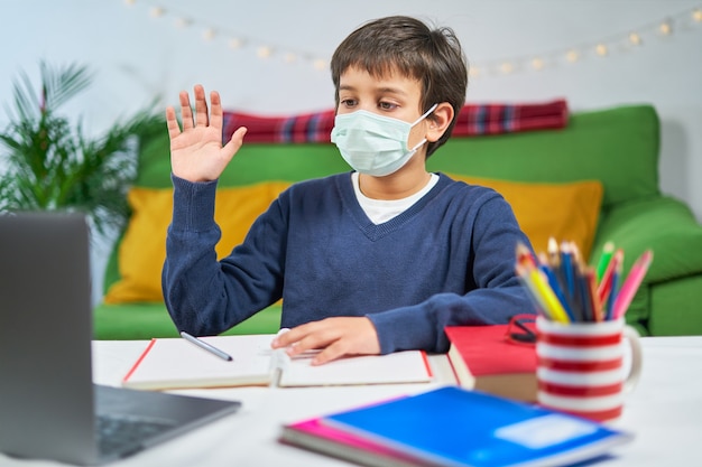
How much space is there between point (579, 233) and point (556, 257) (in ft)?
6.21

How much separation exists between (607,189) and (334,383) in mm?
2019

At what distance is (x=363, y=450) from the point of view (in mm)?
650

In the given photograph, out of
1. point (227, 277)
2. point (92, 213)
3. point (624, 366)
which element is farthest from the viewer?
point (92, 213)

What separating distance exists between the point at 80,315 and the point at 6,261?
79 mm

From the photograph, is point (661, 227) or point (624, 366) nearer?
point (624, 366)

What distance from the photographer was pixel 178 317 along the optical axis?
128 cm

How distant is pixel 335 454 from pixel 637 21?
2.57 metres

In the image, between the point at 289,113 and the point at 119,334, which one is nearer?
the point at 119,334

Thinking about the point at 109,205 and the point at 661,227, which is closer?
the point at 661,227

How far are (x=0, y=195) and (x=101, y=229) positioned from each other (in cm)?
32

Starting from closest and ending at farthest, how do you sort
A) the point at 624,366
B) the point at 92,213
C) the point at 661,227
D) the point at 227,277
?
1. the point at 624,366
2. the point at 227,277
3. the point at 661,227
4. the point at 92,213

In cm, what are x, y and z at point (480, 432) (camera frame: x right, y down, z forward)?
(9, 14, 65)

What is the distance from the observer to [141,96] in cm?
314

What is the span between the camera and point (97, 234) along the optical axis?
305 centimetres

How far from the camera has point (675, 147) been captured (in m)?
2.93

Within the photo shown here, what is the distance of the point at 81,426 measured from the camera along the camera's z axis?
2.13ft

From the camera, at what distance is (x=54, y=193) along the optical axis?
288 centimetres

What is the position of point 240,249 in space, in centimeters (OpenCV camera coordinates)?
(-17, 2, 145)

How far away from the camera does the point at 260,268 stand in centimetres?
144

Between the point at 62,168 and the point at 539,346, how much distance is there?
237 centimetres

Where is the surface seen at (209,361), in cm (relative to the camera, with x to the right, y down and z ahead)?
(-15, 14, 97)

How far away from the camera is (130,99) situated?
3150 millimetres
